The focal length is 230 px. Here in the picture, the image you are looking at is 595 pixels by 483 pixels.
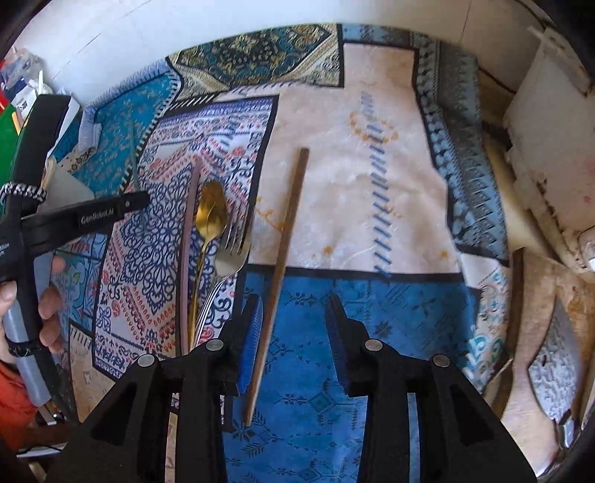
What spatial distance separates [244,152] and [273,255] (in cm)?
10.3

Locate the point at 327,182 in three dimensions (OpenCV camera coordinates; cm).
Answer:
(2.9, -5.1, 18.0)

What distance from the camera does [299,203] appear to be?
0.580 ft

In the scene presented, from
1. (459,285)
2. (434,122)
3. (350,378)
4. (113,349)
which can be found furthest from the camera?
(434,122)

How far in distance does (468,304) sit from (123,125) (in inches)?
19.24

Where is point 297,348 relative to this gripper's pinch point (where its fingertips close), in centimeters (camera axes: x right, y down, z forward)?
(0.3, 3.4, 1.7)

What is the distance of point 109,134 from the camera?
10.47 inches

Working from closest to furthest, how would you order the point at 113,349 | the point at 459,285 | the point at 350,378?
the point at 350,378, the point at 459,285, the point at 113,349

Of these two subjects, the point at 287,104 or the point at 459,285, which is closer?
the point at 459,285

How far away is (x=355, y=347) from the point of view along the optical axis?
7.7 cm

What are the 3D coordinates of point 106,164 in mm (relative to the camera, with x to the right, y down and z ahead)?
(-271, -120, 239)

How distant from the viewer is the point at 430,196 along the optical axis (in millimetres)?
163

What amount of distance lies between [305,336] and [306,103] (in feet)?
0.73

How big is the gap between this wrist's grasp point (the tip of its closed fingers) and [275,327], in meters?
0.03

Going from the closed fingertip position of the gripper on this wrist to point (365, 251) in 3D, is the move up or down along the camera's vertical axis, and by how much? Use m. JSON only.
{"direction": "up", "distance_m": 0.032}

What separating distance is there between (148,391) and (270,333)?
106mm

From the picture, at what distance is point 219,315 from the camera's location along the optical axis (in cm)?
15.9

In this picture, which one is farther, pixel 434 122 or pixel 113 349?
pixel 434 122

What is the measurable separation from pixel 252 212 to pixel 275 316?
0.08m

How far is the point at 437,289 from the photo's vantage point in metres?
0.14

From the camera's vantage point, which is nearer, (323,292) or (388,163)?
(323,292)

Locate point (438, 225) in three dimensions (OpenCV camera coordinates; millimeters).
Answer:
(116, -16, 154)

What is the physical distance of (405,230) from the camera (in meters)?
0.16

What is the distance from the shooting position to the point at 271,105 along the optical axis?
0.22 m

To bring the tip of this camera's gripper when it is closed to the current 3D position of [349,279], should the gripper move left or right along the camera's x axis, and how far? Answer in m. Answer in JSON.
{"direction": "right", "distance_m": 0.040}

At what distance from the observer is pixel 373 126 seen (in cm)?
18.8

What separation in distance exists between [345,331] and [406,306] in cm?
8.3
